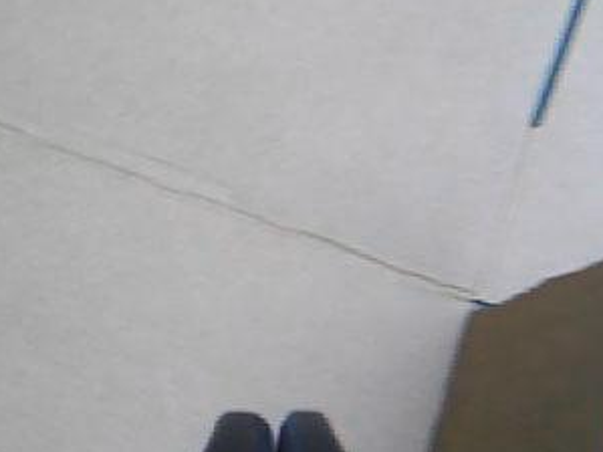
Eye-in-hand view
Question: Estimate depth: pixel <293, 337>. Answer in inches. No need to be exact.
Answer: About 13 inches.

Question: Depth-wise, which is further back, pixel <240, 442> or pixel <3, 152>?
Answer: Pixel <3, 152>.

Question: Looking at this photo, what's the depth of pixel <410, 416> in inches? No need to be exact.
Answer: About 13 inches.

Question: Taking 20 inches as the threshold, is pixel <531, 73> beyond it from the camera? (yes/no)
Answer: No.

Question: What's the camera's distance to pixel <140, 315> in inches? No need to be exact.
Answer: About 12 inches.

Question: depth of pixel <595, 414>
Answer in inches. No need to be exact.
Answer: About 9 inches.

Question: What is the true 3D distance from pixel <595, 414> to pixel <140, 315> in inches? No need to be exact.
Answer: About 6 inches.

